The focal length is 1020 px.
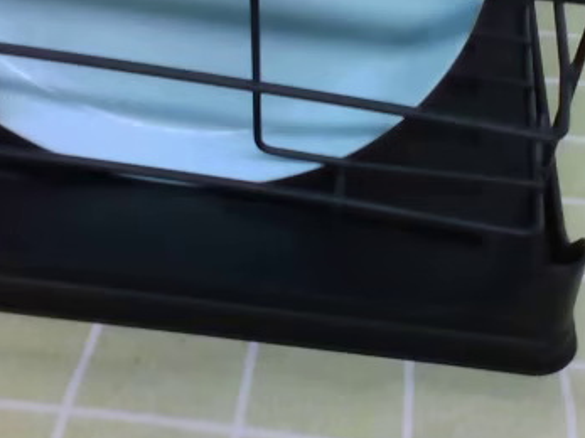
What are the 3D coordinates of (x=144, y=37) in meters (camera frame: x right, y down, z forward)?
(-0.044, -0.054, 0.306)

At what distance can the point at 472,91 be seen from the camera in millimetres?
377

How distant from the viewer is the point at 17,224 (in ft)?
1.018

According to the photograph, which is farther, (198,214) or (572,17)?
(572,17)

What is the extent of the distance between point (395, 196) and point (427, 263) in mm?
30

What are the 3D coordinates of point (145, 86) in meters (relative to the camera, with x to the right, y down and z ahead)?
(-0.046, -0.041, 0.319)

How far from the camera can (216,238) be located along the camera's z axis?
31.4cm

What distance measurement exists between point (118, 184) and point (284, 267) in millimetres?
61

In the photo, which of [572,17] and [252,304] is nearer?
[252,304]

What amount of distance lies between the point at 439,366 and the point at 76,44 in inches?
5.59

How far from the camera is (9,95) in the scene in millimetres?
317

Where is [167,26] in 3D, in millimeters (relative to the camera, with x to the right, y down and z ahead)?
(-37, -57, 305)

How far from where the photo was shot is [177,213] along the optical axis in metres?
0.320

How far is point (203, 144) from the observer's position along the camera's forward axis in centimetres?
32.6

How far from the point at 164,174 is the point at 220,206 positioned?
2.1cm

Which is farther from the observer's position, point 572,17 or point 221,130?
point 572,17

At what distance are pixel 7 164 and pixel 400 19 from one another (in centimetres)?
13.2

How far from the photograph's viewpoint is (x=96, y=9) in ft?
0.990

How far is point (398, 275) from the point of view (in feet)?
1.010

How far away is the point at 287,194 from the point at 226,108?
3.3 cm

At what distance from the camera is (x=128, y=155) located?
32.0 cm
